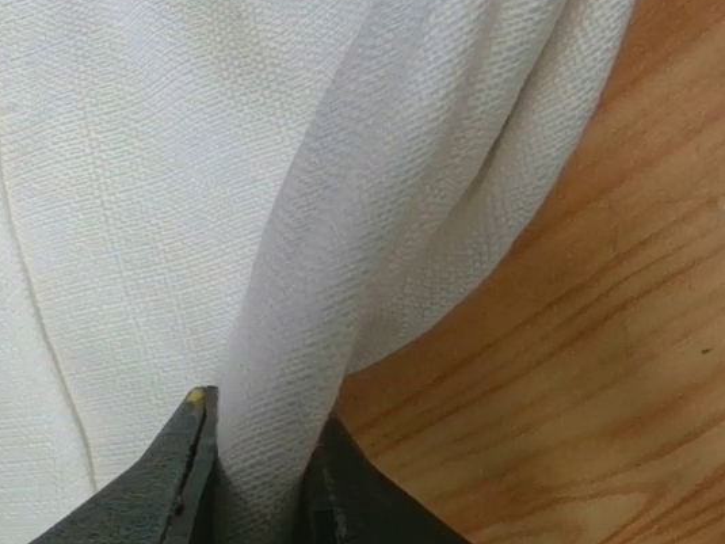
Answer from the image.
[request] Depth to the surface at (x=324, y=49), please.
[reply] About 5.9in.
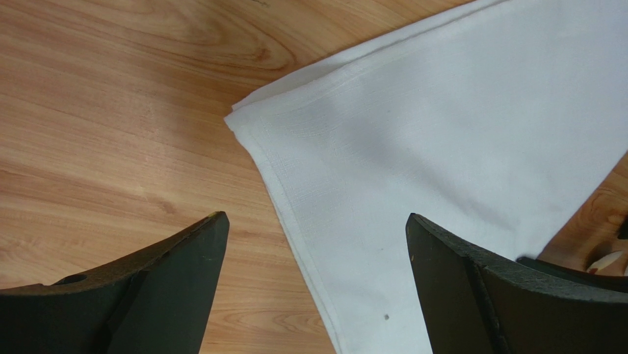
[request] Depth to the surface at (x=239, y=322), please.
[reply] About 10.6in.
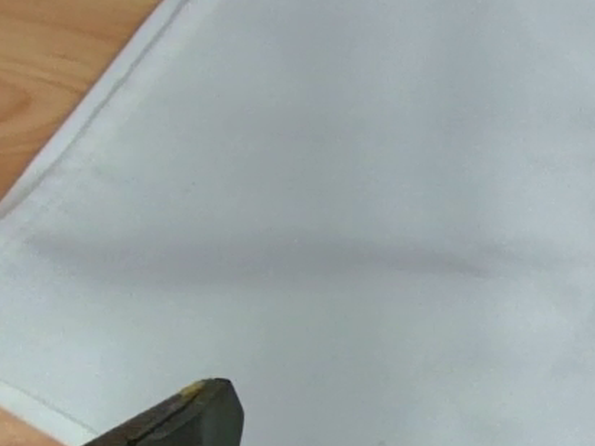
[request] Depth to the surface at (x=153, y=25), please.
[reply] About 14.5in.
